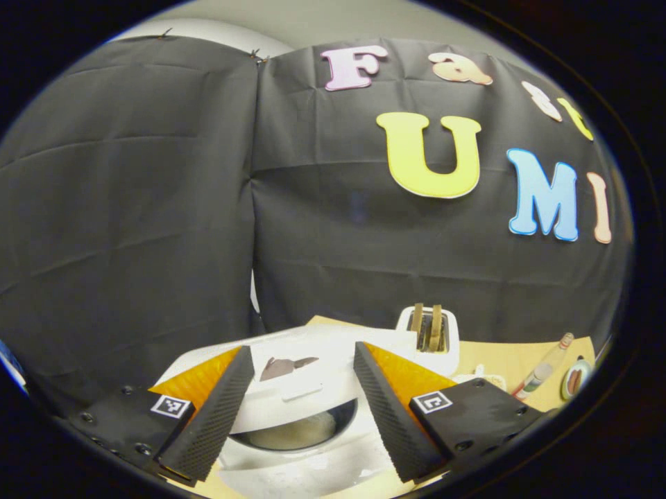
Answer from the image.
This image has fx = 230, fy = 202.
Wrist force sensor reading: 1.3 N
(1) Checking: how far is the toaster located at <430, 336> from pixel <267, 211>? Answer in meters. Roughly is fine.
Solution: 0.73 m
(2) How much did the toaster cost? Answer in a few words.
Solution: Can't tell from the photo.
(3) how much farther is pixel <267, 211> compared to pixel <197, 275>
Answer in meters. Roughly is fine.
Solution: 0.13 m
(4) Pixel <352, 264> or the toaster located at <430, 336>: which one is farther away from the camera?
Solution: pixel <352, 264>
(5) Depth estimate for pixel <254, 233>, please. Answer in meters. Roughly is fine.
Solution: 0.88 m
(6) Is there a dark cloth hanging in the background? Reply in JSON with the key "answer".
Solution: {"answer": "yes"}
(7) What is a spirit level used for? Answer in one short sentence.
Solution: A spirit level is used to check whether a surface is perfectly horizontal or vertical.
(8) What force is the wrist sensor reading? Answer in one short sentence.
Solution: The wrist sensor is reading 1.3 N.
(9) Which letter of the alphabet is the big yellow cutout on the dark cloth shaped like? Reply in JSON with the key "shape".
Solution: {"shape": "U"}
